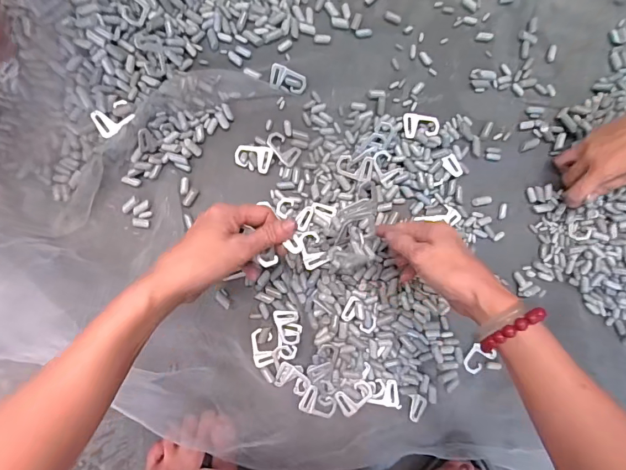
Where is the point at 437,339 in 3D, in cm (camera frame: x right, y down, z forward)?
(14.8, 12.5, 48.4)

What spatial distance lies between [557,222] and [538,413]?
285 mm

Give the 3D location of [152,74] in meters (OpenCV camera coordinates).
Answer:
(-0.178, -0.177, 0.449)

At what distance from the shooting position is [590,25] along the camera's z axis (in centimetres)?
50.1

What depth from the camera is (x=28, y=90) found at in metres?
0.435

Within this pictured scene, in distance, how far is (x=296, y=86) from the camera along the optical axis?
0.474m

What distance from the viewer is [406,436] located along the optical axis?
466mm

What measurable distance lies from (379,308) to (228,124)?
0.906 ft

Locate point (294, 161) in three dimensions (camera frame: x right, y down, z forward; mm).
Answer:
(-22, -87, 478)

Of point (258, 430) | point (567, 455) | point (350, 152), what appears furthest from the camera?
point (350, 152)

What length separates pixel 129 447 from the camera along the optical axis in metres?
0.459

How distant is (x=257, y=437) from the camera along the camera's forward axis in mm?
420

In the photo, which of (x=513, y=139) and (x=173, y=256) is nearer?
(x=173, y=256)

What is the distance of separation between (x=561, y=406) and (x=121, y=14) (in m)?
0.539

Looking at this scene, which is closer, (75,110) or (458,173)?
(75,110)

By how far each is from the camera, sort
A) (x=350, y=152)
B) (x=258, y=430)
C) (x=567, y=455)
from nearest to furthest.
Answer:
(x=567, y=455) < (x=258, y=430) < (x=350, y=152)

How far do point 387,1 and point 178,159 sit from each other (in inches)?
12.38

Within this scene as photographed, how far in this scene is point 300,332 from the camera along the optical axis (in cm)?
46.4

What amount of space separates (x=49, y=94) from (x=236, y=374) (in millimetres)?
361

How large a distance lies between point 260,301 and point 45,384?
0.233 metres

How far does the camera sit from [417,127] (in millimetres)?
488

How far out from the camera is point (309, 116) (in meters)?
0.480

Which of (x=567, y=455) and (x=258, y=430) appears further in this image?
(x=258, y=430)
